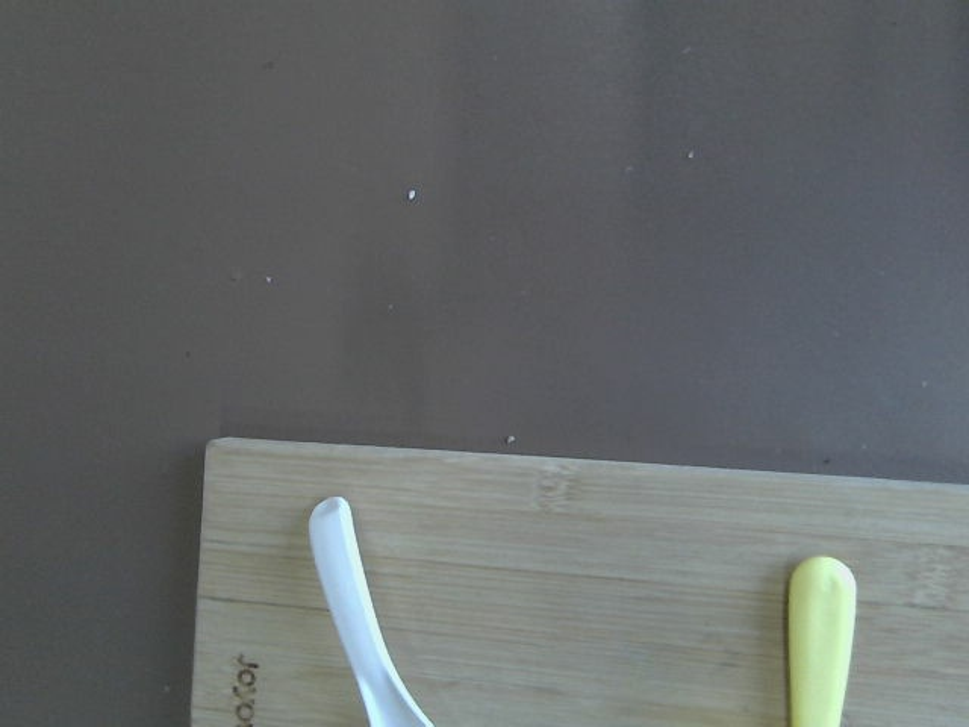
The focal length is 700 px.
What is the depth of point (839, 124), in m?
0.270
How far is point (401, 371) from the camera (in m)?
0.291
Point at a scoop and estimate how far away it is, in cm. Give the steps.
Location: (822, 594)
Edge pixels: (789, 641), (851, 641)
Apparent size = 851 − 789 = 62 px
Real size ≈ 2.1 cm
Depth = focal length × real size ÷ apparent size = 700 × 2.1 ÷ 62 = 23.7 cm
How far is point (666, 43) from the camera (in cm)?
28.0
